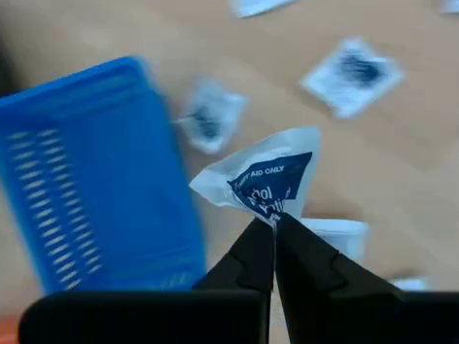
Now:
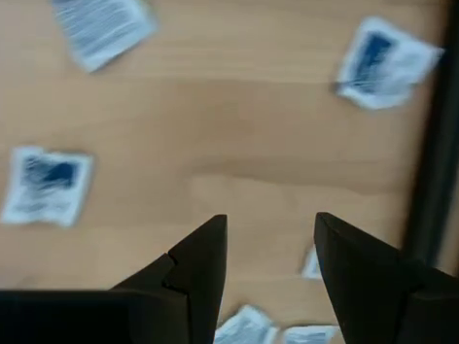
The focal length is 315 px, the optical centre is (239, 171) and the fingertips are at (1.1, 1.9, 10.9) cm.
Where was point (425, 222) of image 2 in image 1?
out of view
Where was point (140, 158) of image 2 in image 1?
[436, 97]
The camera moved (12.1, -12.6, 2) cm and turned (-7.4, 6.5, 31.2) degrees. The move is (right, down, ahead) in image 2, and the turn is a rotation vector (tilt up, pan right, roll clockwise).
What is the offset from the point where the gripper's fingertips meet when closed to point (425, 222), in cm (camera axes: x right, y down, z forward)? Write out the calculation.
In image 1: out of view, so can't triangulate
Estimated depth ≈ 22.0 cm
Right of the camera = (x - centre x) * depth / focal length = (425 - 239) * 22.0 / 315 = 13.0 cm
Down from the camera = (y - centre y) * depth / focal length = (222 - 171) * 22.0 / 315 = 3.6 cm
From the fingertips = (right, down, depth) - fingertips = (13.0, 3.6, 22.0) - (1.1, 1.9, 10.9) = (11.9, 1.7, 11.1) cm
Would closing now pinch that exact spot? no
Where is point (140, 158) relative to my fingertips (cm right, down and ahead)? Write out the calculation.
In image 1: (436, 97)
Lens distortion: small
With the camera's turn undone = (436, 97) rotated by (7.4, -6.5, -31.2) degrees = (325, -25)
Parallax in x = 325 - 140 = 185 px
Pixels from centre = 325 - 239 = 86 px
Depth = (focal length * move right - pixels from centre * move ahead) / parallax = (315 * 12.1 - 86 * 2) / 185 = (3811.5 - 172) / 185 = 3639.5 / 185 = 19.7 cm
Right of the camera = (x - centre x) * depth / focal length = (140 - 239) * 19.7 / 315 = -6.2 cm
Down from the camera = (y - centre y) * depth / focal length = (158 - 171) * 19.7 / 315 = -0.8 cm
From the fingertips = (right, down, depth) - fingertips = (-6.2, -0.8, 19.7) - (1.1, 1.9, 10.9) = (-7.3, -2.7, 8.8) cm
Would closing now pinch that exact spot? no
